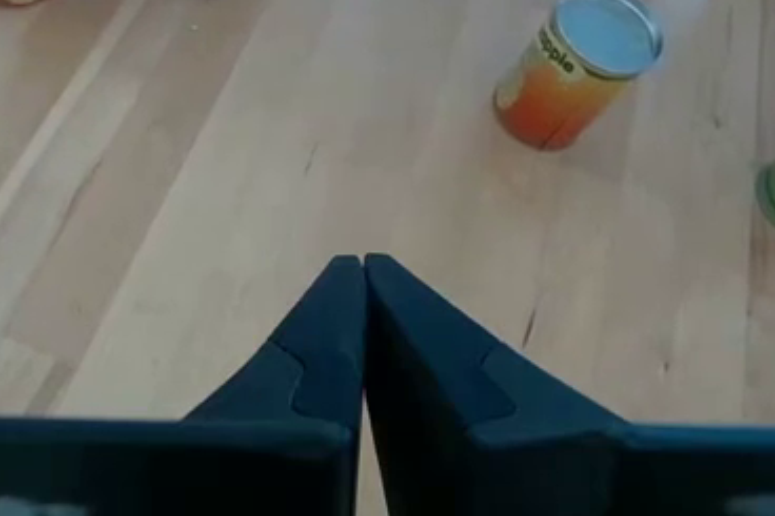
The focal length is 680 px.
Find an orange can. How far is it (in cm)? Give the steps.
Location: (592, 51)
Edge pixels: (507, 130), (637, 1)
Apparent size = sqrt((637 - 507)**2 + (130 - 1)**2) = 183 px
Actual size ~ 11.4 cm
Depth = focal length * actual size / apparent size = 680 * 11.4 / 183 = 42.4 cm
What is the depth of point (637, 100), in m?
0.510
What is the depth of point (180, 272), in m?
0.408
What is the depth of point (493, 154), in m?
0.472
